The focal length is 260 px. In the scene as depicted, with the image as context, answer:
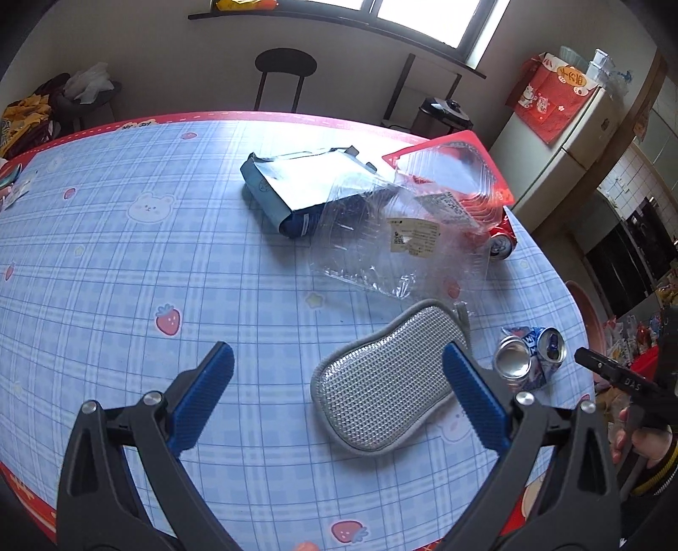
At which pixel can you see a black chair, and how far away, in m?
[286,68], 0.764 m

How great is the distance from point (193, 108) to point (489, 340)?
1.370 m

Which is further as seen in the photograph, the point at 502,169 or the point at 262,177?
the point at 502,169

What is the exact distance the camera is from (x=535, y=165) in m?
1.114

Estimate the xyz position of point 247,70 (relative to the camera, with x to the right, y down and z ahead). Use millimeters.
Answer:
(-405, -893, 846)

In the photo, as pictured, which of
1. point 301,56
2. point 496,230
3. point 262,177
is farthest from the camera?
point 301,56

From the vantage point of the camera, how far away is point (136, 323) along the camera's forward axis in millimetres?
177

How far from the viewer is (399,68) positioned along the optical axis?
1007 millimetres

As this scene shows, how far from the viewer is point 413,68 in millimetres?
1010

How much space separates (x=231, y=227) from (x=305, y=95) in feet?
3.776

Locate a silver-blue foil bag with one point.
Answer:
(297, 191)

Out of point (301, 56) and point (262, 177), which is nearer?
point (262, 177)

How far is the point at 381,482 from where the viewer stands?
0.519ft

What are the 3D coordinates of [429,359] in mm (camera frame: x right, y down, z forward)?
(78, 76, 208)

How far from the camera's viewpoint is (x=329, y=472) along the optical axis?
0.514ft

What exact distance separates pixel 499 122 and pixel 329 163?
70.57 inches

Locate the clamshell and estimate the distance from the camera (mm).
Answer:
(394, 246), 259 mm

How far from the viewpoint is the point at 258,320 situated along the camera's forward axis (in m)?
0.212

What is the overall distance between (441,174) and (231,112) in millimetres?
398

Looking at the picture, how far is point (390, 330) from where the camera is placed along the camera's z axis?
211mm
